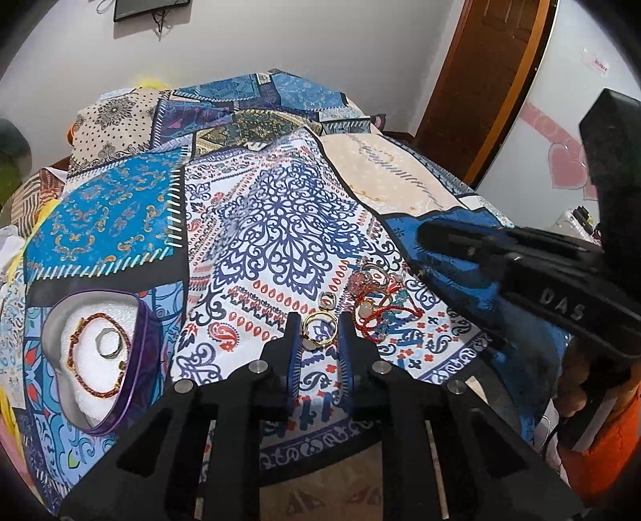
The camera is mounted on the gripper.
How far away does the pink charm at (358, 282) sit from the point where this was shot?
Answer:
Estimated at 15.3 cm.
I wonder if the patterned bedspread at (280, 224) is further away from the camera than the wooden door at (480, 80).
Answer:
no
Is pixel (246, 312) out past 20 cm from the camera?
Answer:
no
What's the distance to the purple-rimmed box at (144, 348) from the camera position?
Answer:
Depth: 11.2 cm.
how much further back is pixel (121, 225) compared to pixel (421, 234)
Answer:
My estimate is 4.5 cm.
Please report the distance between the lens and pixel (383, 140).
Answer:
Roughly 38.2 cm from the viewpoint.
